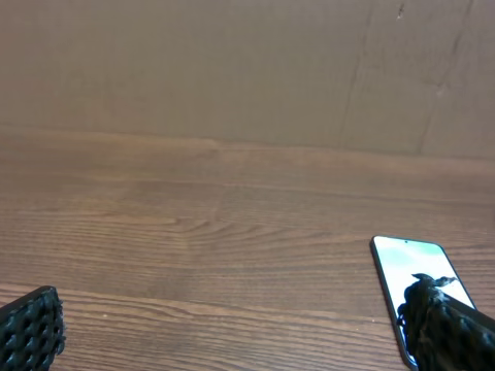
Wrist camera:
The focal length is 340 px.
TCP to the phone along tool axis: 8.4 inches
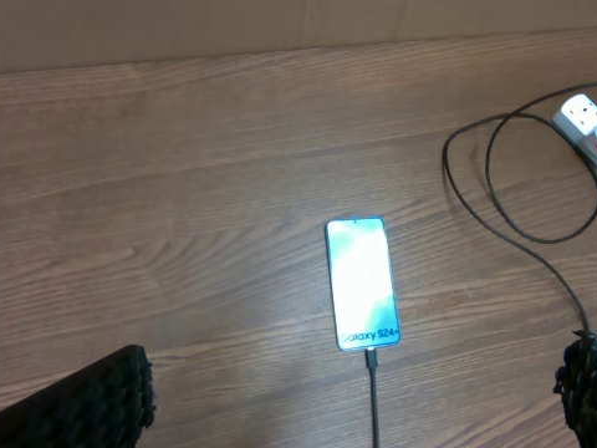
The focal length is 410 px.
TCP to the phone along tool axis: 14.1 inches
